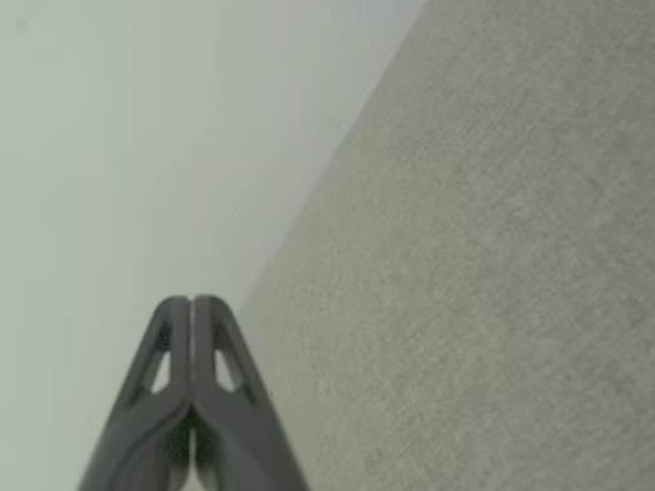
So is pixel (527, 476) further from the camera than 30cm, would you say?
Nope
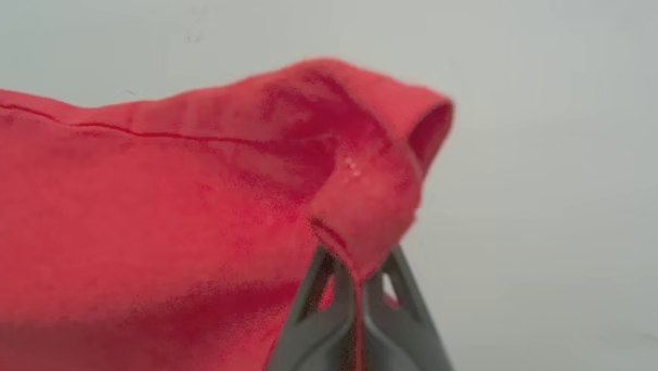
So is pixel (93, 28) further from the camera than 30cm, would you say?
Yep
